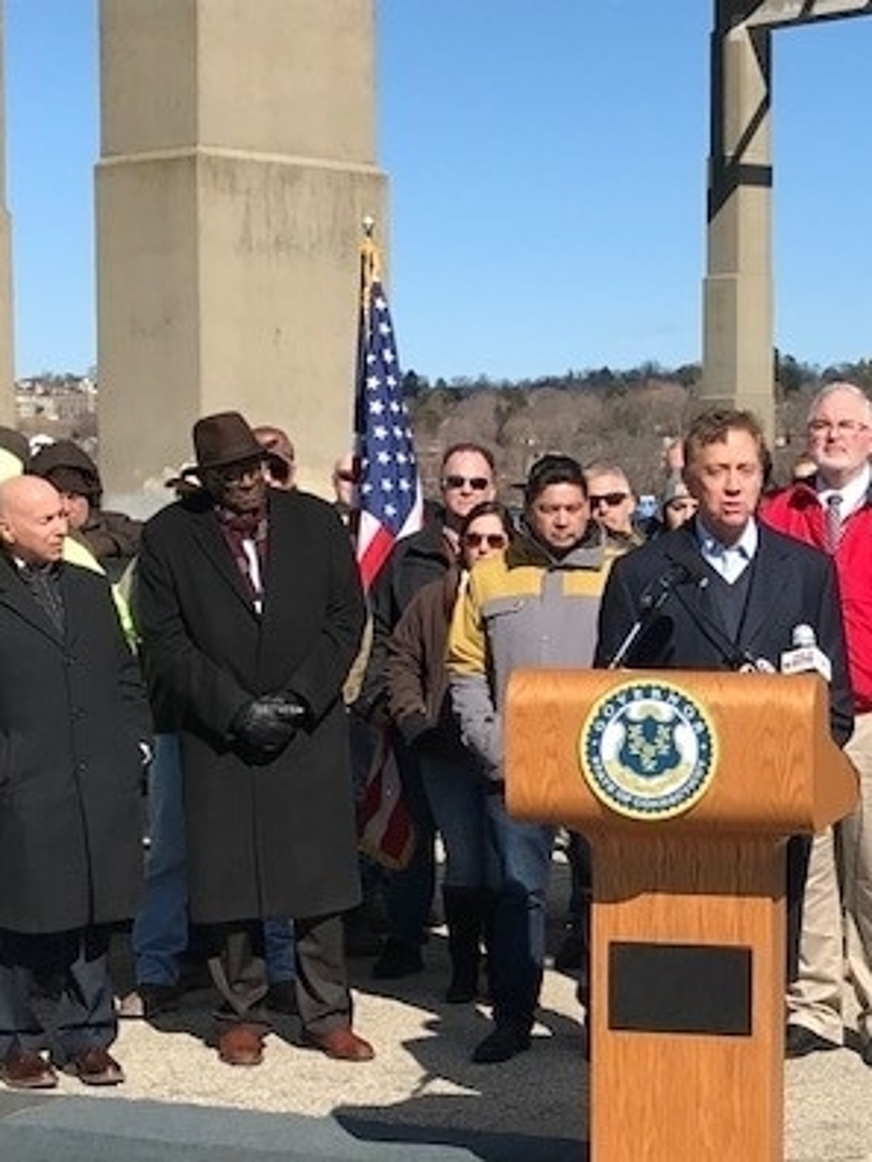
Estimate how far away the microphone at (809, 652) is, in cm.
593.6
